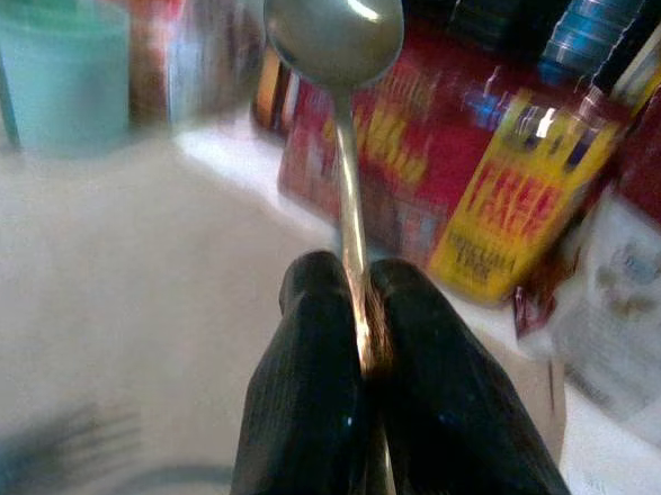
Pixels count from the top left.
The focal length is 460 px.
Compute the depth of the metal spoon at [336, 27] in camera coordinates. Give it in cm. A rough figure will do. -> 13
The surface at [38, 317] and the surface at [62, 236]: which of them is farther from the lens? -> surface at [62, 236]
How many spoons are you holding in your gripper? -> Just one
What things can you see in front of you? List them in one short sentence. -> I can see a metal spoon in black gripper fingers, a pale green container, a red package, a yellow package with red lettering and a whitish packet on the right.
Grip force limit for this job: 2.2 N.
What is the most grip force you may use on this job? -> 2.2 N
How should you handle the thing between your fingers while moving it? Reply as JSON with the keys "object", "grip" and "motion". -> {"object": "metal spoon", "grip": "keep a firm, steady pinch on the handle so it doesn't twist", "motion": "move slowly and keep the bowl clear of the nearby packages"}
